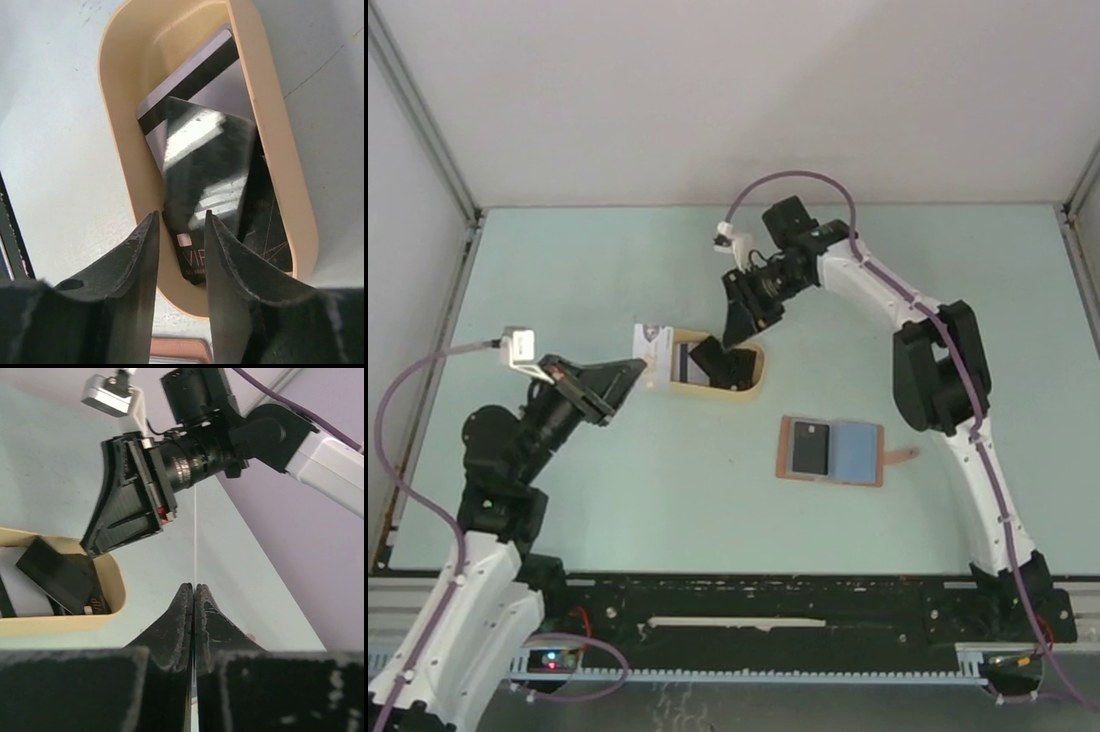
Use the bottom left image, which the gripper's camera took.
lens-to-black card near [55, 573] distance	369 millimetres
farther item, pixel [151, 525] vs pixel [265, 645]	Pixel [265, 645]
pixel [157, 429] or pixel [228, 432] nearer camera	Pixel [228, 432]
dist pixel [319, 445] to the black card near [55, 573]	314 millimetres
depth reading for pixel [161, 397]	714 millimetres
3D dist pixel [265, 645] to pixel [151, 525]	384 millimetres
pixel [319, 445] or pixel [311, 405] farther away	Pixel [311, 405]
